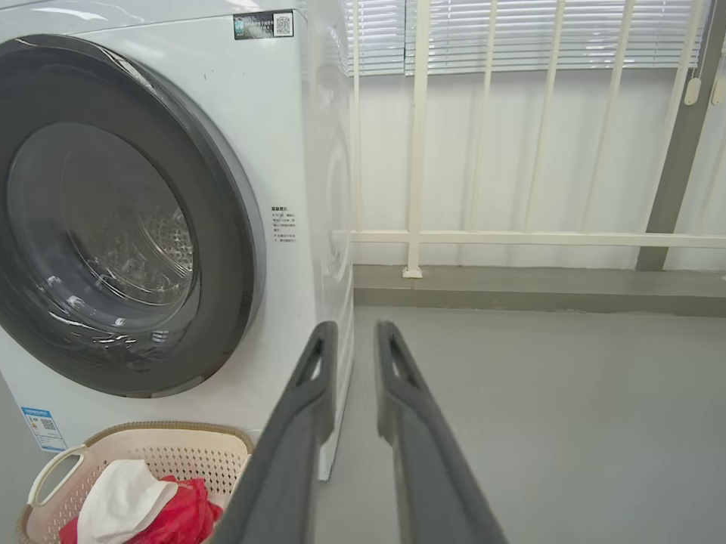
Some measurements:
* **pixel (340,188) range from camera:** 28.8 in
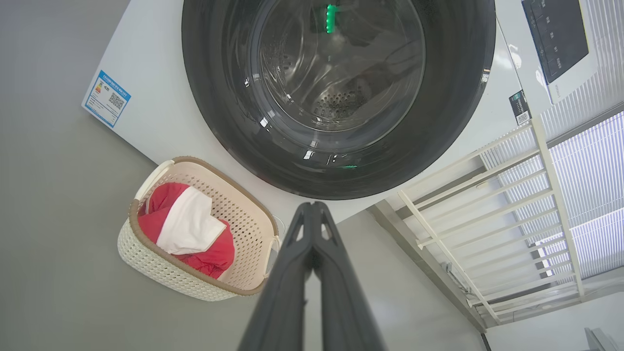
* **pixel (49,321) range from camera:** 13.0 in
